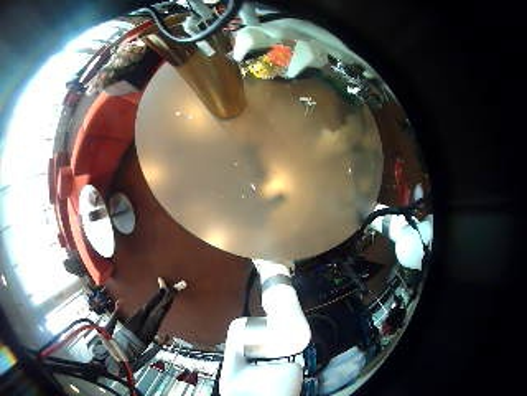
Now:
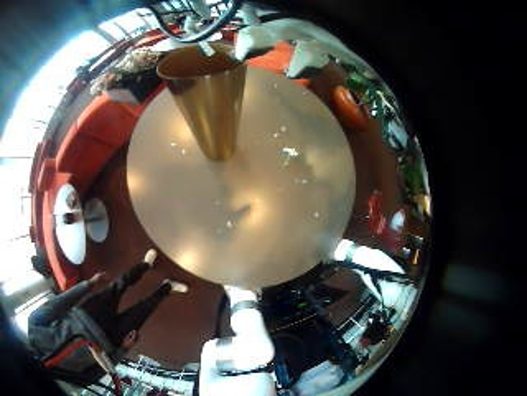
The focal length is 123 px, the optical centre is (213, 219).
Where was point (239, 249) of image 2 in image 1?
[268, 217]
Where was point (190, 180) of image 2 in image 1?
[202, 146]
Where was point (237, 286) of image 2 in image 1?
[268, 260]
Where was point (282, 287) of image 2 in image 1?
[316, 261]
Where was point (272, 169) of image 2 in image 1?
[293, 120]
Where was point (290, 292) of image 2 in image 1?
[326, 266]
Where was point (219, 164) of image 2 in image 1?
[232, 122]
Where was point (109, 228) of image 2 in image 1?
[136, 219]
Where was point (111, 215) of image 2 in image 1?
[135, 206]
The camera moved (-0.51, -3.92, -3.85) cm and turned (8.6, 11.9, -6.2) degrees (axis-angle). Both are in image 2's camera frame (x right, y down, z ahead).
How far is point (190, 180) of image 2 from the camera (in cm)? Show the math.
In image 1: (202, 146)
Lens distortion: too large to triangulate
Estimated depth ≈ 34.8 cm
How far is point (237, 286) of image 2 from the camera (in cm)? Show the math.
In image 1: (268, 260)
Lens distortion: too large to triangulate
Estimated depth ≈ 38.3 cm
